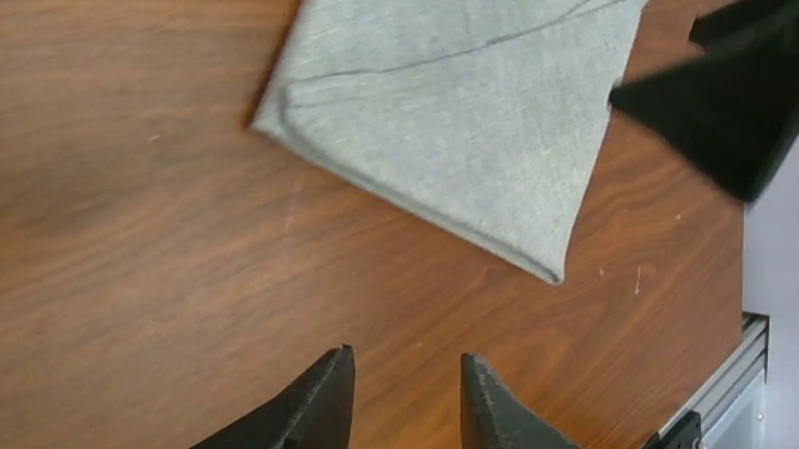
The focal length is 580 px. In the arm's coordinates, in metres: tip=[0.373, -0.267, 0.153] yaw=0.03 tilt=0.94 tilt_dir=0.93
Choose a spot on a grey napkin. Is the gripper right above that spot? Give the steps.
Grey napkin: at (459, 46)
Where the gripper would land: (209, 283)
Error right in the picture ≈ 0.142 m
Error up in the picture ≈ 0.117 m
Picture right, in the arm's axes = (cos(yaw), sin(yaw)) = (cos(0.03), sin(0.03)) = (1.000, 0.030)
Picture up, in the arm's axes = (-sin(yaw), cos(yaw)) = (-0.030, 1.000)
Move = error right × picture right + error up × picture up = 0.142 × (1.000, 0.030) + 0.117 × (-0.030, 1.000) = (0.138, 0.121) m
New position = tip + move = (0.373, -0.267) + (0.138, 0.121) = (0.511, -0.146) m
Distance to move = √(0.138² + 0.121²) = 0.184 m
Lined up (within 0.02 m)? 0.184 ≥ 0.02, so no
